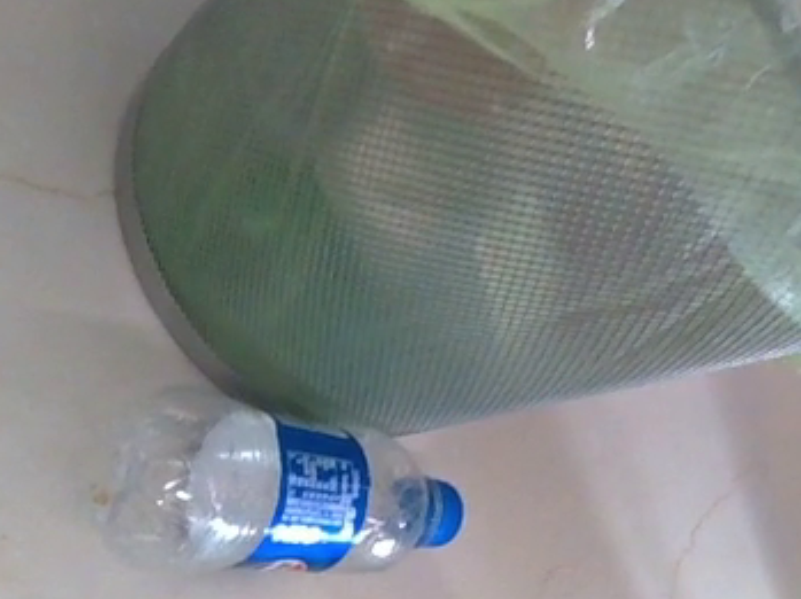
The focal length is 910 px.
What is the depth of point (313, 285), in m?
0.296
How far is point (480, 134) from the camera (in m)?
0.226
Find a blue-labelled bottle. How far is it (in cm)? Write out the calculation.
Position in the image: (223, 483)
Edge pixels: (282, 418), (282, 565)
Span in the image = 565 - 418 = 147 px
Real span ~ 5.2 cm
Depth = focal length * real span / span in the image = 910 * 5.2 / 147 = 32.2 cm
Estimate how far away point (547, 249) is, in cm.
23.9
